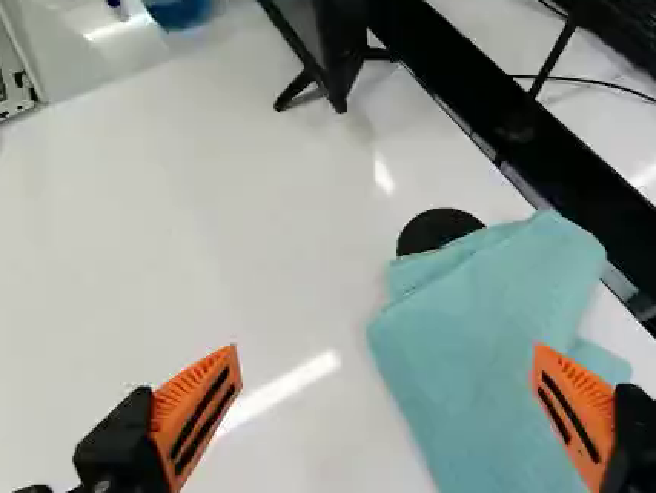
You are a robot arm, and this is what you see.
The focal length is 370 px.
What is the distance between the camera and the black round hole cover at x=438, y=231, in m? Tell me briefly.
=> The camera sees the black round hole cover at x=438, y=231 at a depth of 0.327 m.
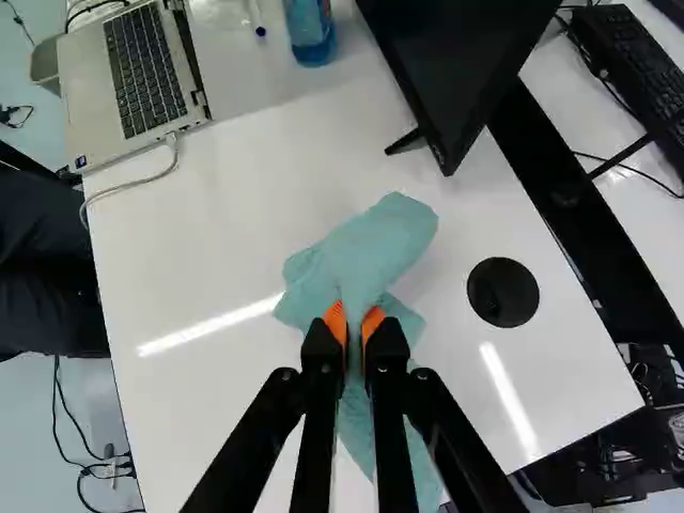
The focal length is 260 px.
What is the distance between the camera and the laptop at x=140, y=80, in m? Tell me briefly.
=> The camera sees the laptop at x=140, y=80 at a depth of 0.396 m.
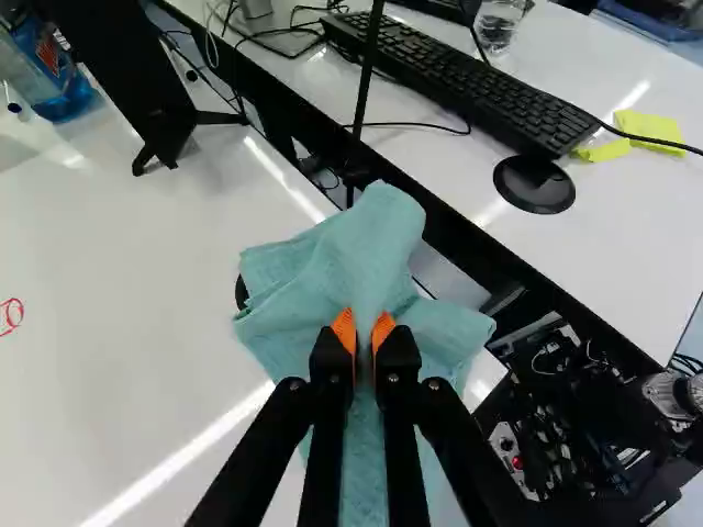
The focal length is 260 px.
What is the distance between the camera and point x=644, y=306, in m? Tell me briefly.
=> The camera sees point x=644, y=306 at a depth of 0.232 m.
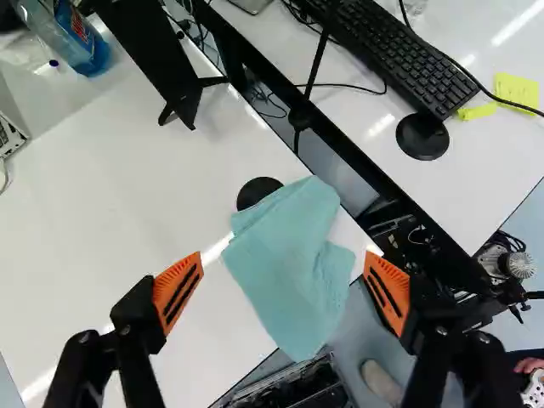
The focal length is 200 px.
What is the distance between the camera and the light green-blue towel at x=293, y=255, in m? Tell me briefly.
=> The camera sees the light green-blue towel at x=293, y=255 at a depth of 0.287 m.
